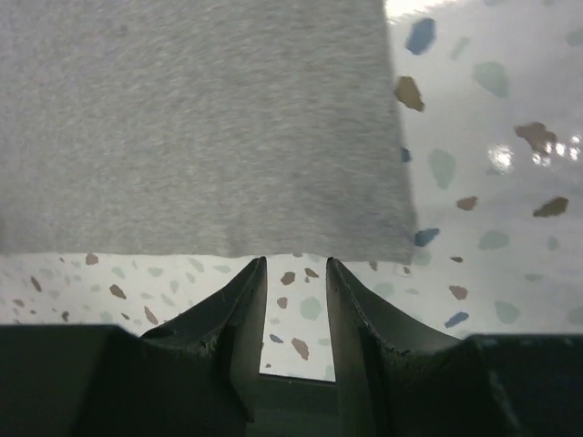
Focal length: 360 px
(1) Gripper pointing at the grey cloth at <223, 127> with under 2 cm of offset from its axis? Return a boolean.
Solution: false
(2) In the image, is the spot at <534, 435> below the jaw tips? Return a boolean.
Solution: true
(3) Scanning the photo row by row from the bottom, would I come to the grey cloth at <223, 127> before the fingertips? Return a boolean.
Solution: false
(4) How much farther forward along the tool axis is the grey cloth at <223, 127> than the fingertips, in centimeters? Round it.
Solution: about 11 cm
